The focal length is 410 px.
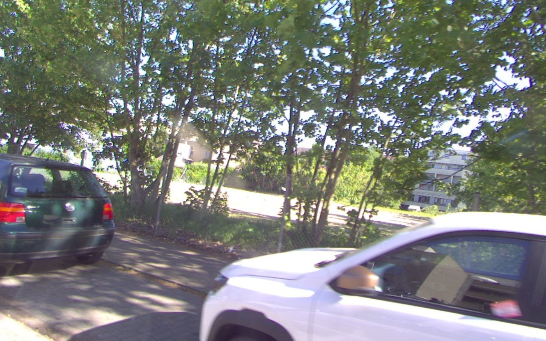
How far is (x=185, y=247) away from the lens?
7.73 meters

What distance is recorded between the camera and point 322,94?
6557 millimetres

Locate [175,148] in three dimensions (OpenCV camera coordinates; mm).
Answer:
(-2522, -551, 10616)

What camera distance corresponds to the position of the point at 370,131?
28.1 ft

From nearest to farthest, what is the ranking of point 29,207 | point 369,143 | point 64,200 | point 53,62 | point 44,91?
1. point 29,207
2. point 64,200
3. point 369,143
4. point 53,62
5. point 44,91

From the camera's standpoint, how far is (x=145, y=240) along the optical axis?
801 centimetres

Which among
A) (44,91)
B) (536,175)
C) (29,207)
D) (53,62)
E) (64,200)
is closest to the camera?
(29,207)

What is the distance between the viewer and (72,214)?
5.10 meters

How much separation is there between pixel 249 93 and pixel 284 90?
4.02 meters

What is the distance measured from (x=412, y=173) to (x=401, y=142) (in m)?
2.39

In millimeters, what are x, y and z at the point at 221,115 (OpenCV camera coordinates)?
(-1515, -1587, 12228)

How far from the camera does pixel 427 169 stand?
1102 cm

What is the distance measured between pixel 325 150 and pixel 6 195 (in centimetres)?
626

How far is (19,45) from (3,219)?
10.00 metres

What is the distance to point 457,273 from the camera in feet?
10.1

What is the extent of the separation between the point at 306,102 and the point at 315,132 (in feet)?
14.1

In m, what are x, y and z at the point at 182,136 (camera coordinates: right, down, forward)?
(-2.40, -0.88, 10.88)

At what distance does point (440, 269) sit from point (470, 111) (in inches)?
219

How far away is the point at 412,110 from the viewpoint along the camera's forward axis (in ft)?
24.8

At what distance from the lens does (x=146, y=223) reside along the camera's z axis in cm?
920

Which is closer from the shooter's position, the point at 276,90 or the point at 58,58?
the point at 276,90

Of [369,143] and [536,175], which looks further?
[369,143]
